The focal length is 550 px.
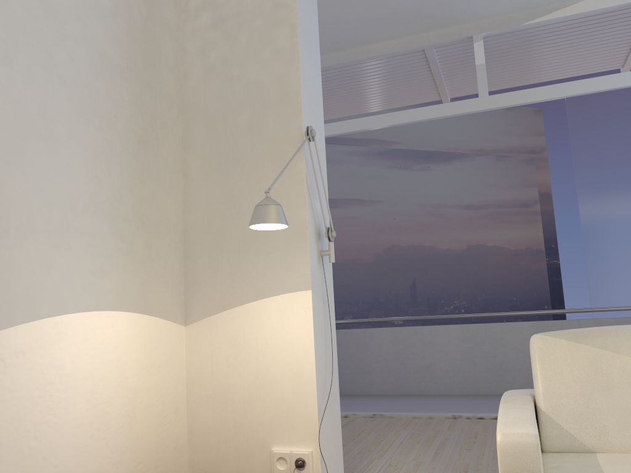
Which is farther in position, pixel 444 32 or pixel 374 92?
pixel 374 92

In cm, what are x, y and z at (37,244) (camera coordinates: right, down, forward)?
(-102, 3, 200)

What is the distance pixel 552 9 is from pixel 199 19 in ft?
11.3

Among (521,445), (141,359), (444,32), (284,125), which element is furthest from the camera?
(444,32)

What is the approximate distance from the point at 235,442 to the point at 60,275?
119cm

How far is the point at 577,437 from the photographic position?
85.1 inches

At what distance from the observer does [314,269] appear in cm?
271

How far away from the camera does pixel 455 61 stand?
5.70m

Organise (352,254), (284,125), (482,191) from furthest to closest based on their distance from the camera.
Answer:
(482,191)
(352,254)
(284,125)

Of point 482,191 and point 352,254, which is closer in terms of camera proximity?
point 352,254

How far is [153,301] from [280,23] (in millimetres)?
1562

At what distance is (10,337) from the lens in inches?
73.1

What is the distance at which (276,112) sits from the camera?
2.81 meters

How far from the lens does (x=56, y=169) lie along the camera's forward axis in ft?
6.96

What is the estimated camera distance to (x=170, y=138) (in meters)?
2.88

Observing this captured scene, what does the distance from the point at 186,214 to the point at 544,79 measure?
502 centimetres

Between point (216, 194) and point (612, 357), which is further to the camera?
point (216, 194)

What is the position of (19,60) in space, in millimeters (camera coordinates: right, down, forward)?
(-1086, -647, 2004)

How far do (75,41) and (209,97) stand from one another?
799 mm

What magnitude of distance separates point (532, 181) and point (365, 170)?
3860mm

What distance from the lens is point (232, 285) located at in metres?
2.78

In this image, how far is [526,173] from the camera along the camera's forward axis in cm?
1142

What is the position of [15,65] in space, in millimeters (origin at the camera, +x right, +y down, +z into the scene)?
(-1090, -622, 1987)
